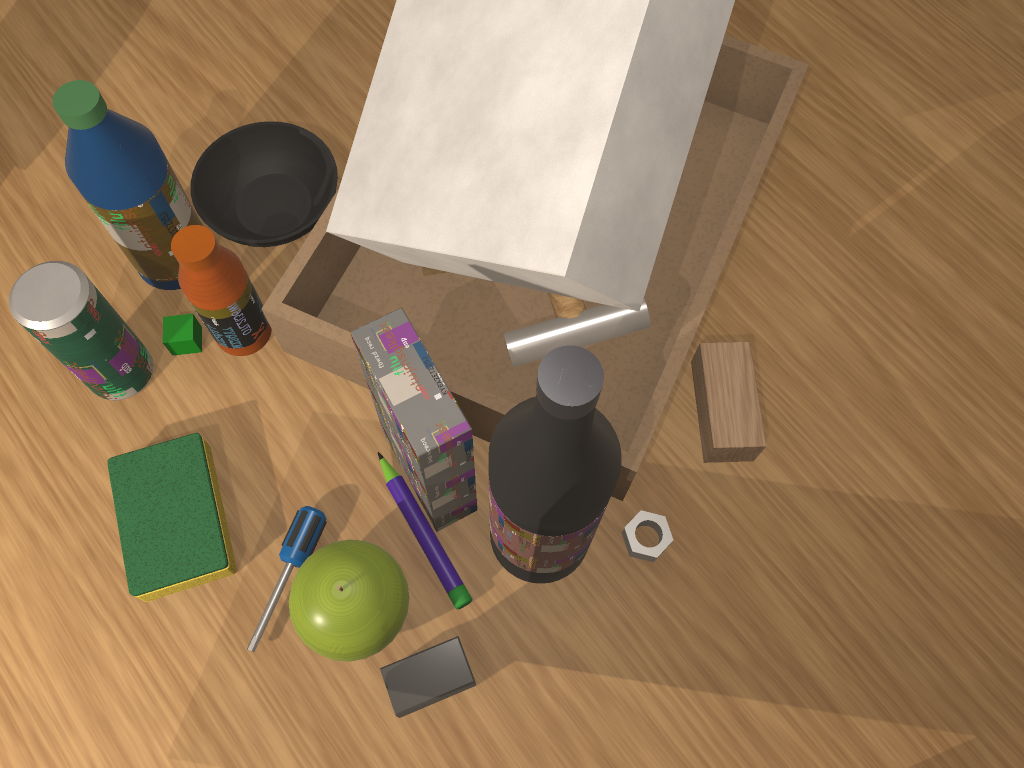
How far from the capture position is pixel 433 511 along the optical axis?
63.1 centimetres

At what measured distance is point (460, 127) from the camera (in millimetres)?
597

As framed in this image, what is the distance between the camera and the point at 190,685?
0.639m

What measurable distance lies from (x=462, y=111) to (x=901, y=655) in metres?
0.495

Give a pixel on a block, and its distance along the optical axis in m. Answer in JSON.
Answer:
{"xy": [182, 334], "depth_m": 0.720}

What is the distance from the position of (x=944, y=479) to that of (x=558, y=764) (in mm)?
369

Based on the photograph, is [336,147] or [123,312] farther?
[336,147]

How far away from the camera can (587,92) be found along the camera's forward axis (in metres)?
0.530

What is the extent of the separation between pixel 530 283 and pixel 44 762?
465mm

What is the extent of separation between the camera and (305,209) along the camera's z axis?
2.592ft

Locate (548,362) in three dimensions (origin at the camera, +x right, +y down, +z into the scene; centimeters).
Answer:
(1.7, -1.0, 41.1)

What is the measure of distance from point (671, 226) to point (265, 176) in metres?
0.361

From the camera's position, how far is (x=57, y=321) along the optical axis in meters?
0.602

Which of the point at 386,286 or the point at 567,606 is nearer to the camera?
the point at 567,606

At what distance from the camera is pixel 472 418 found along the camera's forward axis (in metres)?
0.681

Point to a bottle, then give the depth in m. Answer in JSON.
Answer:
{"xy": [125, 181], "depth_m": 0.632}

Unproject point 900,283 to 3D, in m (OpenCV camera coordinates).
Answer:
(0.333, -0.086, 0.777)

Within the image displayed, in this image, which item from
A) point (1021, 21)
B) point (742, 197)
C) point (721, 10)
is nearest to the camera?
point (721, 10)

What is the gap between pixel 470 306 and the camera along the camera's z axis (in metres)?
0.757
